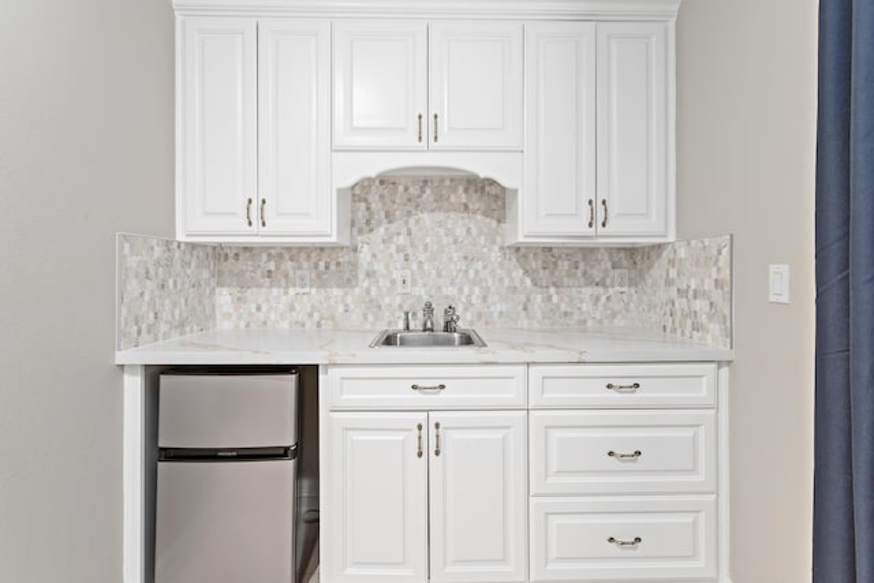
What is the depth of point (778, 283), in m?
1.703
